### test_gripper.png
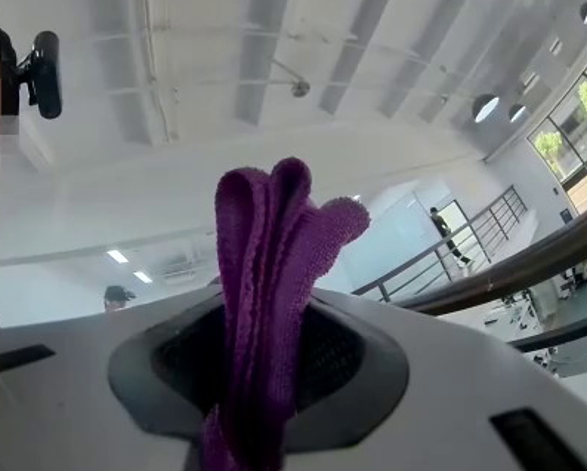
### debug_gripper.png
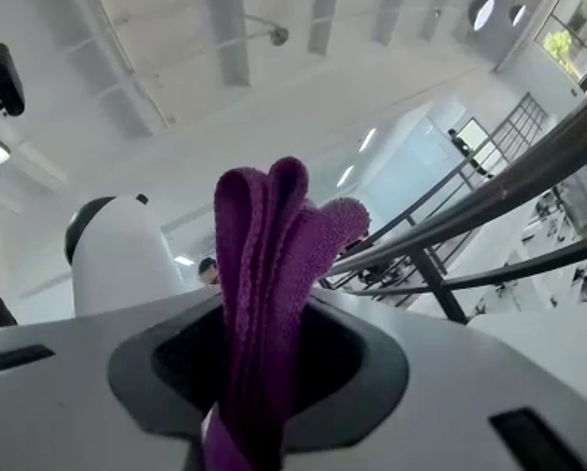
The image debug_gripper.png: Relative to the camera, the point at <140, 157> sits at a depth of 242 centimetres.
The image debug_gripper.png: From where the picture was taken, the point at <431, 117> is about 489 centimetres away.
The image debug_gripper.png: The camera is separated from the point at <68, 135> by 162 centimetres.
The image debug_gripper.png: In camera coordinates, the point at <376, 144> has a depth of 595 centimetres.
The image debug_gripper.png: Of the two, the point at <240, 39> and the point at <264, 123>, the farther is the point at <264, 123>.
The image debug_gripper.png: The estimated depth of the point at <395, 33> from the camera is 313 centimetres.
